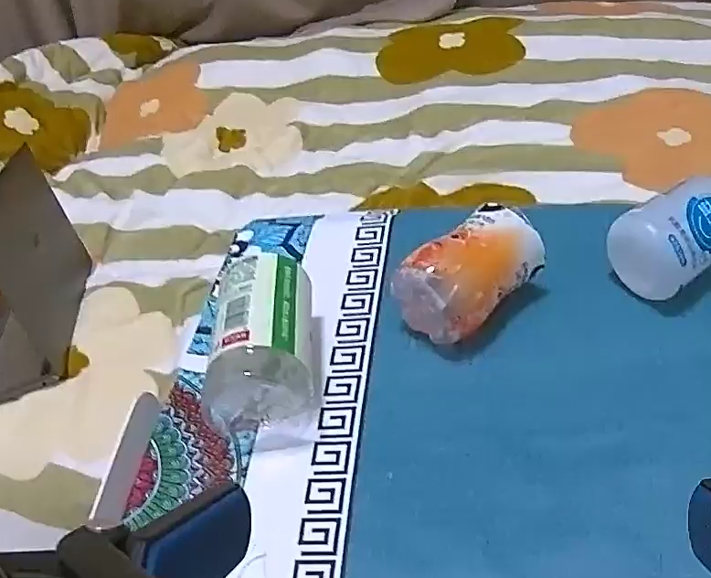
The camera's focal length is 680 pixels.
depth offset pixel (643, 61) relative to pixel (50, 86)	-29.6 centimetres
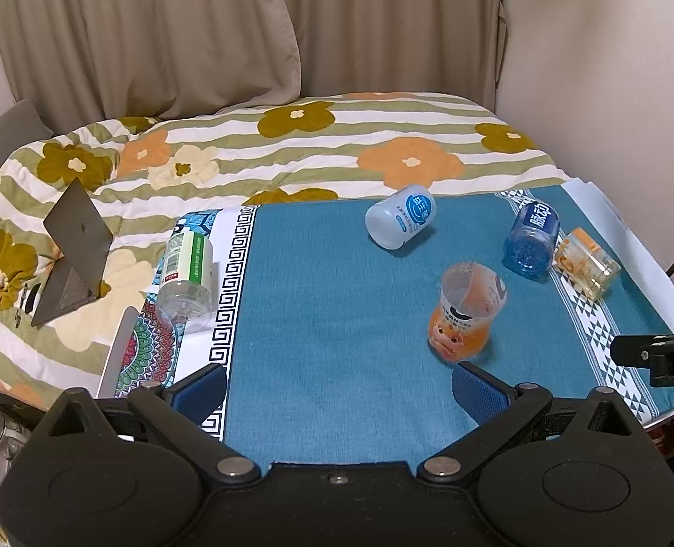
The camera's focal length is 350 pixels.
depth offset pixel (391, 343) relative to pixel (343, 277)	-6.4 centimetres
